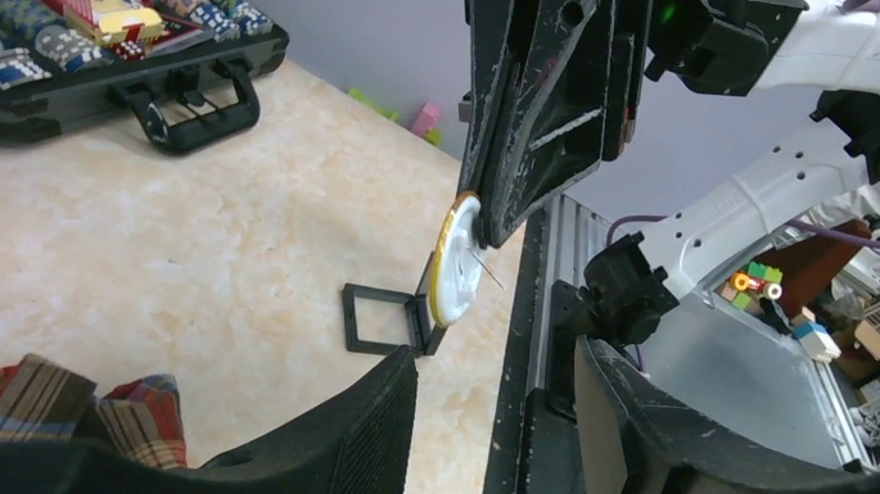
* **fingers to the cloth @ x=28, y=403 forward along the tool axis:** 5.8 cm
* **the cloth @ x=28, y=403 lateral side relative to the gripper:** Left
